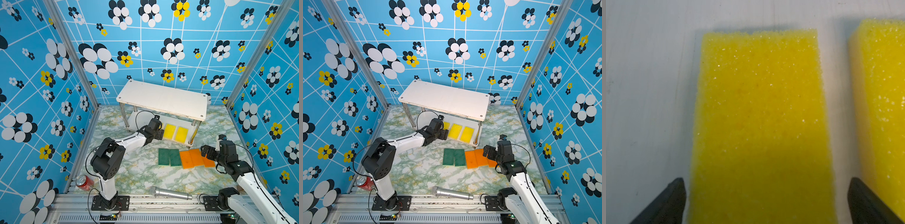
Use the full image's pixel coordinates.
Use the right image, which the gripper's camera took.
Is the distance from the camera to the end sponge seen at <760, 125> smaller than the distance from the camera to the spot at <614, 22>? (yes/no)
Yes
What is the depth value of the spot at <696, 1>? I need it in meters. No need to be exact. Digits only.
0.14
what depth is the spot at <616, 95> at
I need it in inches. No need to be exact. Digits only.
5
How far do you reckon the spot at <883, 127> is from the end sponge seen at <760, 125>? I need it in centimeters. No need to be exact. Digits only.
6
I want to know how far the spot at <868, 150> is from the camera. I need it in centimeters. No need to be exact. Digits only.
10
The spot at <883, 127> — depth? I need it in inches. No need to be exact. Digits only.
4
